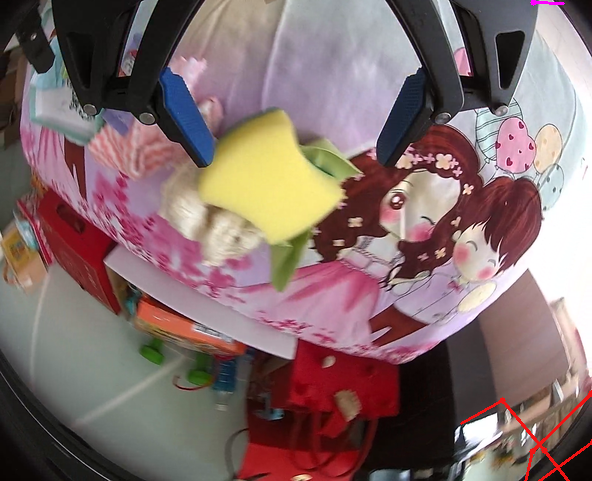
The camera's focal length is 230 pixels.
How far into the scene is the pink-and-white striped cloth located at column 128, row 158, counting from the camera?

170 millimeters

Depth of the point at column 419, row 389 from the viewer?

388 millimeters

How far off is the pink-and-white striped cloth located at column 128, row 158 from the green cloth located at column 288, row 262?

192 millimeters

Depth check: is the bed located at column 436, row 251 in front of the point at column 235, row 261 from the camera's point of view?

Yes

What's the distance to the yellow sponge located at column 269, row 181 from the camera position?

146 millimeters

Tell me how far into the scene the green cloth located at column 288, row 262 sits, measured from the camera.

221 millimeters

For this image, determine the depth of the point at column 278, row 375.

403 millimeters

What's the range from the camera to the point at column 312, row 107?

168 millimeters

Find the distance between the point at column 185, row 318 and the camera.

368 millimeters

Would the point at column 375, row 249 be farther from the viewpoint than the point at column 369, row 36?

Yes

